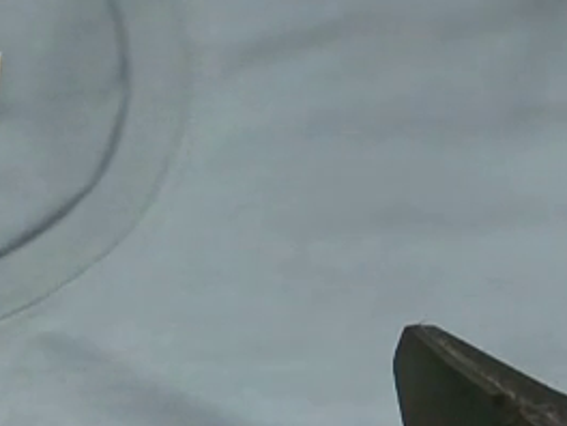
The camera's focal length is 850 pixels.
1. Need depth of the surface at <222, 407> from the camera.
~13.4 inches.
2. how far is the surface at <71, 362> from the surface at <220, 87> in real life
~4.7 inches.
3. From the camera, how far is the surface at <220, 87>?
~12.6 inches.
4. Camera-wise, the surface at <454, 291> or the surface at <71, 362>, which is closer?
The surface at <71, 362>.
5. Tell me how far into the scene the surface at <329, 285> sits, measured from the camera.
~13.7 inches.
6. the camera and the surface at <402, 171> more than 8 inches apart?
Yep.
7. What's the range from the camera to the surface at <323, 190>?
~13.4 inches.
